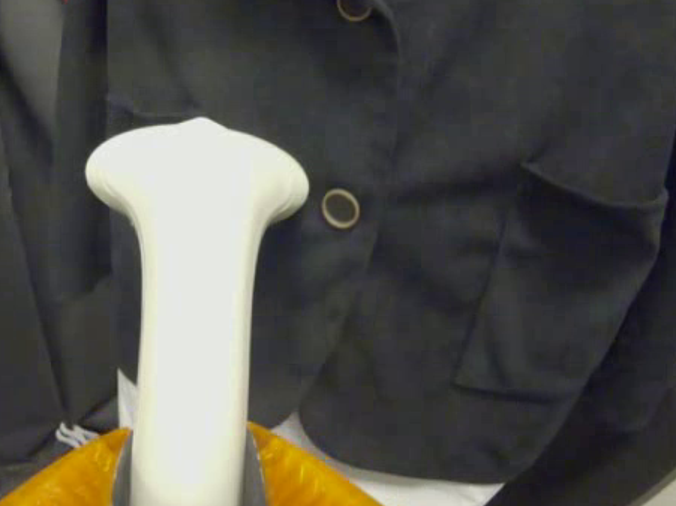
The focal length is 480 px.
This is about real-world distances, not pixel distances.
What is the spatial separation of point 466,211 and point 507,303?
2.40 inches

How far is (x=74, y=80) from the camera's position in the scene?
0.317 m

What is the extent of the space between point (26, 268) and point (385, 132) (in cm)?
93.8

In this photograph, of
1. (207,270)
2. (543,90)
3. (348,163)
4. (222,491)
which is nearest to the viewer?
(222,491)

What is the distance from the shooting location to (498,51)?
0.211m

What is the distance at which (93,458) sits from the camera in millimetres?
108

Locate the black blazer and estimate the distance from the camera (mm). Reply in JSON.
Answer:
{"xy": [421, 144], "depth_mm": 241}

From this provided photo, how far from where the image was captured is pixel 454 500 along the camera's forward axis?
31.3 cm

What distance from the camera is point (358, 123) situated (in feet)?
0.817

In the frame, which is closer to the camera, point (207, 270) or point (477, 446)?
point (207, 270)

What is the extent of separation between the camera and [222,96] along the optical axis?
0.893 ft

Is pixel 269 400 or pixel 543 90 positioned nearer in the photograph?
pixel 543 90

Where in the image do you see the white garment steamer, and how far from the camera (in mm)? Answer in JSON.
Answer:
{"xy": [195, 352], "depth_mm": 122}

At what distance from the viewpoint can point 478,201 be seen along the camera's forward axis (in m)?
0.242

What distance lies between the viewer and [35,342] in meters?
0.942

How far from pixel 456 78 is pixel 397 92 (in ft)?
0.105

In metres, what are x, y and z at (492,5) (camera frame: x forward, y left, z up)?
(0.203, -0.088, 0.137)

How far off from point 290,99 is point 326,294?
0.133 m

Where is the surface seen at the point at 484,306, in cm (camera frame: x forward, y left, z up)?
(25.8, -8.3, -3.3)
